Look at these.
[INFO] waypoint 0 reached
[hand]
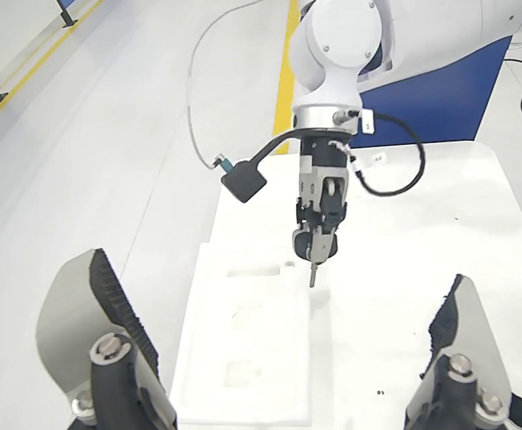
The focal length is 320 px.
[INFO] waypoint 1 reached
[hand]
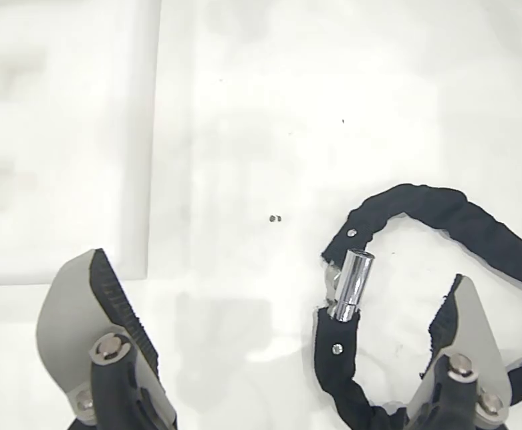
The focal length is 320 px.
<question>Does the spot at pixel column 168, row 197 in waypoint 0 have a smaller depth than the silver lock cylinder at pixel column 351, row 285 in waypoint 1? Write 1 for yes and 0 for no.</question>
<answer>0</answer>
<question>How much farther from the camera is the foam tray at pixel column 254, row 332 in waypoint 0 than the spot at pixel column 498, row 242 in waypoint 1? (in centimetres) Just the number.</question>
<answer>25</answer>
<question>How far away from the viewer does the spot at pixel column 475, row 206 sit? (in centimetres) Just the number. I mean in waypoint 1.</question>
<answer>23</answer>
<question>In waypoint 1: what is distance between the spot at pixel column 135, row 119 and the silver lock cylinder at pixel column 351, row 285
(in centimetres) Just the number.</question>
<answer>20</answer>
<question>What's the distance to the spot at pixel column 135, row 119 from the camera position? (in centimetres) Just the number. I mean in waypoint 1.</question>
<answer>26</answer>
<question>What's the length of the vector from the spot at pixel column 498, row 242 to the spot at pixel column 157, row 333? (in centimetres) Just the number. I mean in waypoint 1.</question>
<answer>27</answer>
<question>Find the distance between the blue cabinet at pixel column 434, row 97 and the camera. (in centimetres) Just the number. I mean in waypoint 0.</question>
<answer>70</answer>
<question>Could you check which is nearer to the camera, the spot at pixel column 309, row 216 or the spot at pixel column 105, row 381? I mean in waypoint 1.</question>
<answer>spot at pixel column 105, row 381</answer>
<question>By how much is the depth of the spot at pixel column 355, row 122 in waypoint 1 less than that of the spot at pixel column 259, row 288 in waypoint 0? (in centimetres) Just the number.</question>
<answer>25</answer>
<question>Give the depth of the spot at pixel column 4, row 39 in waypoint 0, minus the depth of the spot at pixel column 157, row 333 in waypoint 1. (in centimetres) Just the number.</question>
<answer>291</answer>
